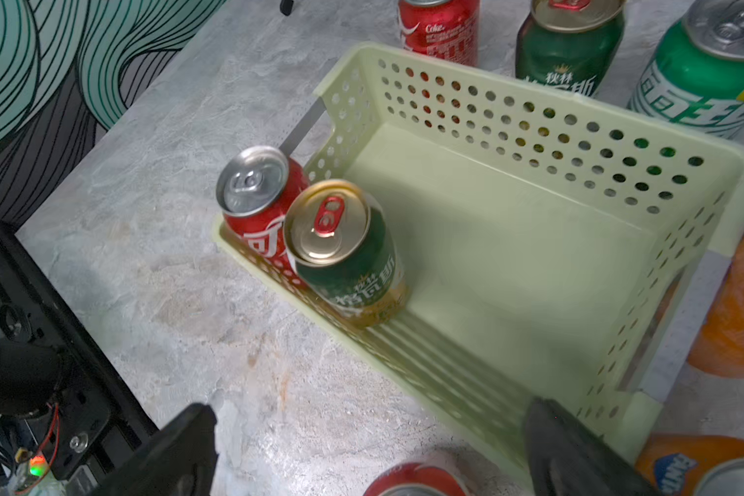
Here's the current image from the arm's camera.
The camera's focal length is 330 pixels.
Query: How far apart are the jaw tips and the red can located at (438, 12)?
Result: It's 30.4 centimetres.
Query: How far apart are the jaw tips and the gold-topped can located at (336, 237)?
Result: It's 12.6 centimetres.
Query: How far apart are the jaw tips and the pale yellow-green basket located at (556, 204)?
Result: It's 27.9 centimetres.
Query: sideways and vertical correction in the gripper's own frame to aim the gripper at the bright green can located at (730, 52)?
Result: The gripper should go 19.8 centimetres right and 11.0 centimetres up.
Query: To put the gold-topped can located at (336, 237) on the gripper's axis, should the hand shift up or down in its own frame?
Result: In the gripper's own frame, pointing straight at the gold-topped can located at (336, 237) requires the gripper to move up.
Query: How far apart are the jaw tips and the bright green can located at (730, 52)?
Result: It's 27.3 centimetres.
